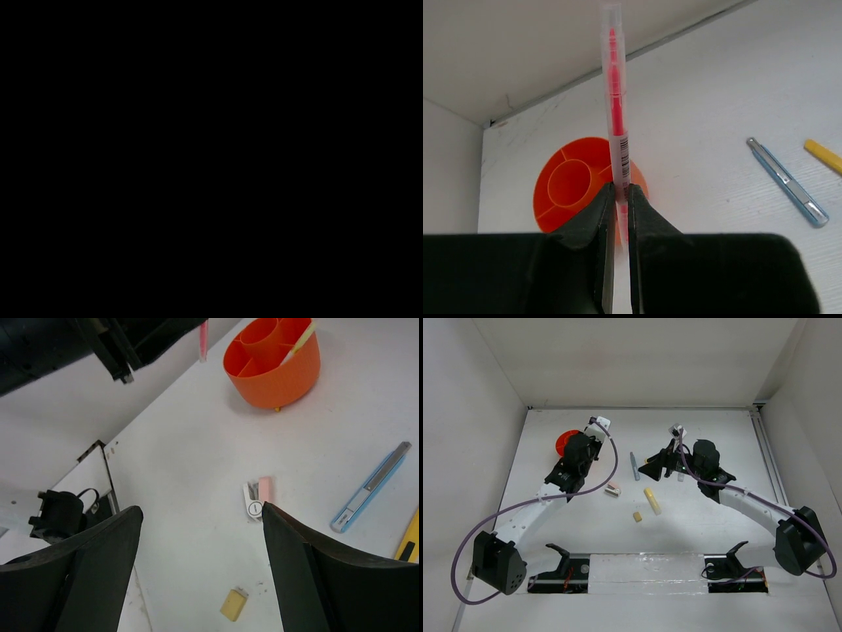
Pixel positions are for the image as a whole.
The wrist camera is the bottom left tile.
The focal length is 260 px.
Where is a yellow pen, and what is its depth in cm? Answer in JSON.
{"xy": [302, 338], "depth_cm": 35.1}
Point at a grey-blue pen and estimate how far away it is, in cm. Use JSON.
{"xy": [372, 488], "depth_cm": 31.1}
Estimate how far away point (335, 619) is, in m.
0.067
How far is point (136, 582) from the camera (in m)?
0.443
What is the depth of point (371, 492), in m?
0.309
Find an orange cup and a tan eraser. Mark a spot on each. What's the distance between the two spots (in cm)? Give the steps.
Orange cup: pixel (275, 380), depth ≈ 38.5 cm
Tan eraser: pixel (234, 605), depth ≈ 33.1 cm
Difference across the image ≈ 31.6 cm
Depth difference = 38.5 - 33.1 = 5.4 cm
Total distance = √(difference across the image² + depth difference²) = √(31.6² + 5.4²) = 32.1 cm
